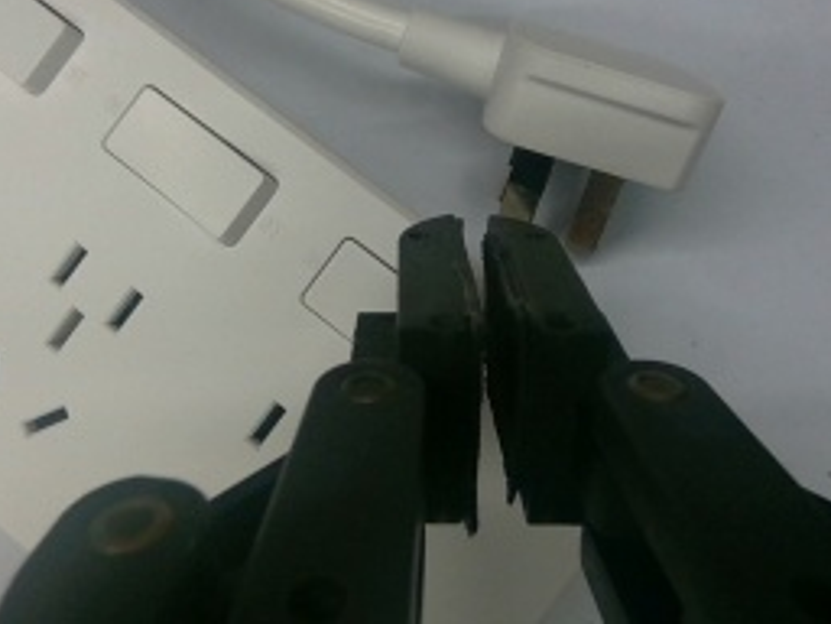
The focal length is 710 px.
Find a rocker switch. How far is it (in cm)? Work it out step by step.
Pixel: (352, 287)
Edges: (326, 324), (379, 258)
Span in pixels = sqrt((379 - 326)**2 + (324 - 258)**2) = 85 px
Real span ~ 1.4 cm
Depth = focal length * real span / span in pixels = 710 * 1.4 / 85 = 11.7 cm
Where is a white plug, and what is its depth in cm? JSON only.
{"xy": [602, 125], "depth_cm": 10.8}
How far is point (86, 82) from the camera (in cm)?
12.2
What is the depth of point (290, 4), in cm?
12.2
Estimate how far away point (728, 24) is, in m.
0.142
